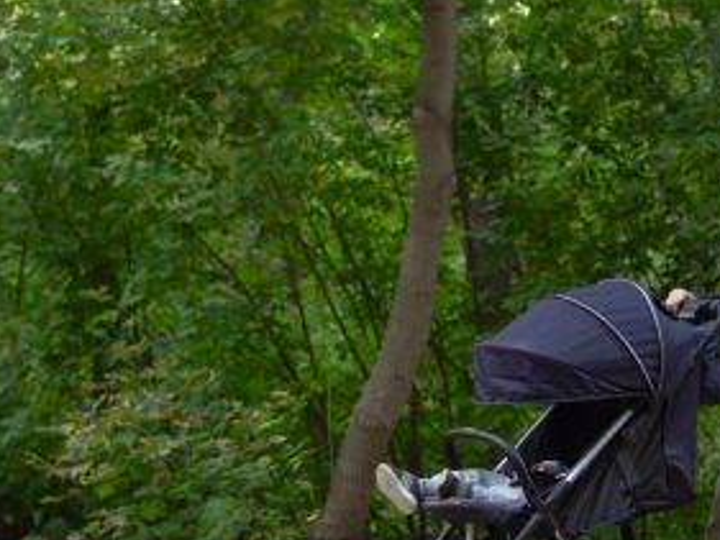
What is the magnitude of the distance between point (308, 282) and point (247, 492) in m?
3.26

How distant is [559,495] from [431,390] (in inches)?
391

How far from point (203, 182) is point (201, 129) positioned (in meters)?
0.41

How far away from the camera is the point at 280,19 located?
54.7 feet

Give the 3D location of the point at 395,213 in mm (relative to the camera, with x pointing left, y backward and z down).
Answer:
(-287, -18437, -450)

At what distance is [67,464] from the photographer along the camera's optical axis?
1770 centimetres

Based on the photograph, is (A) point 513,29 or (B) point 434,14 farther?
(A) point 513,29

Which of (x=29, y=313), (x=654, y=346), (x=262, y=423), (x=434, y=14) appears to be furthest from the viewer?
(x=29, y=313)

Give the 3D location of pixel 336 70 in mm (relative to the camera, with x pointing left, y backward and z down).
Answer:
(171, -17301, -1494)

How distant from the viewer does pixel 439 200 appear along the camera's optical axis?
1382 cm

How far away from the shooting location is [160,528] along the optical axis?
16212mm

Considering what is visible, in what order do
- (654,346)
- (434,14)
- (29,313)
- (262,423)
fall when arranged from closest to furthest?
(654,346)
(434,14)
(262,423)
(29,313)

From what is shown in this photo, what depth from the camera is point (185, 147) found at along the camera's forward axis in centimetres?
1765

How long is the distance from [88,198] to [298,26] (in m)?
3.02

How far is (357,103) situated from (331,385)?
2.51 m

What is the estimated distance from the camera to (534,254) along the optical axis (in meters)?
17.7

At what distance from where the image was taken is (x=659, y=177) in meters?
16.9

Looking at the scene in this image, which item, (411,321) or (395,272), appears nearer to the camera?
(411,321)

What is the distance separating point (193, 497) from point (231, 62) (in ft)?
10.7

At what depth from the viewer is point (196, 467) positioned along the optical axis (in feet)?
52.7

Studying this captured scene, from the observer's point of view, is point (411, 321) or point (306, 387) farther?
point (306, 387)

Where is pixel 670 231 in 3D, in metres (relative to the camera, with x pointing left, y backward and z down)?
(-2.30, -16.99, -0.29)

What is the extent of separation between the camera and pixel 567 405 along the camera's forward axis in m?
8.44
